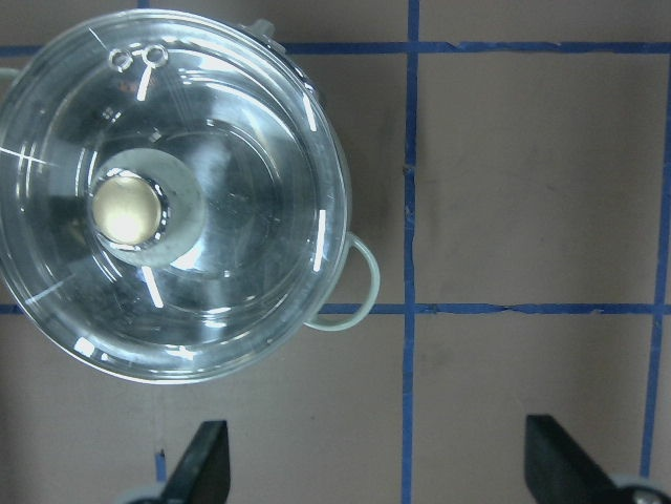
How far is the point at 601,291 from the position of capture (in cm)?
45.7

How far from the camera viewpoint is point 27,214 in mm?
337

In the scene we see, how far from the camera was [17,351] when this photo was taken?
47.2 cm

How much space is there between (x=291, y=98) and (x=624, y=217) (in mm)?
330

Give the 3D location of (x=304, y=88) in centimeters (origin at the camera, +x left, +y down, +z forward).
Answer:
(2.4, -10.4, 31.5)

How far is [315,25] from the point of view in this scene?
1.416 ft

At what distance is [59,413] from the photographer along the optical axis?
47.9cm

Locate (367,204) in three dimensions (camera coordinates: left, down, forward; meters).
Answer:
(-0.024, -0.041, 0.450)

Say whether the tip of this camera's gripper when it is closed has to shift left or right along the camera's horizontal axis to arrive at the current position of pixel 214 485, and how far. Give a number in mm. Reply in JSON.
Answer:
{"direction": "left", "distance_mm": 45}

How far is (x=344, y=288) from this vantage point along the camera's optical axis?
0.46 meters

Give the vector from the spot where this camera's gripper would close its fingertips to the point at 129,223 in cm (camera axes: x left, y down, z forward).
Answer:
(12.5, -7.4, 10.1)

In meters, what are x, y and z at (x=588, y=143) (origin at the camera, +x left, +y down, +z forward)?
(-0.225, -0.096, 0.441)

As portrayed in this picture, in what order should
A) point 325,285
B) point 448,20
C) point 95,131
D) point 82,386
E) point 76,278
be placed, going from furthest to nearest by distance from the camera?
1. point 82,386
2. point 448,20
3. point 95,131
4. point 76,278
5. point 325,285

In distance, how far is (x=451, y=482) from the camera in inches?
18.97

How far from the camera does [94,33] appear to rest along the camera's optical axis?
30.8 centimetres

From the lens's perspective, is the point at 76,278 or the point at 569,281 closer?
the point at 76,278

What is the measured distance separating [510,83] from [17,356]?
53.6cm

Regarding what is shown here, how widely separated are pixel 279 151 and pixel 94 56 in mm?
143

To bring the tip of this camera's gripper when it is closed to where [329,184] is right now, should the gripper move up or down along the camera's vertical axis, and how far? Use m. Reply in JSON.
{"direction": "up", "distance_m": 0.103}

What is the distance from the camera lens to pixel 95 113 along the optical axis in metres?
0.36

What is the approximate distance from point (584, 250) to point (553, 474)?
1.224 ft

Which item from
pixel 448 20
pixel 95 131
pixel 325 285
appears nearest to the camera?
pixel 325 285

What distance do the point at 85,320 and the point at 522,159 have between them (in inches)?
15.14

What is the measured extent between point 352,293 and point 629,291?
0.26 m

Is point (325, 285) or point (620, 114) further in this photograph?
point (620, 114)

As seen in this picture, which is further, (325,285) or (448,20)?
(448,20)

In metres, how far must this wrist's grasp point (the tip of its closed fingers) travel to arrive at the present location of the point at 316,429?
0.34
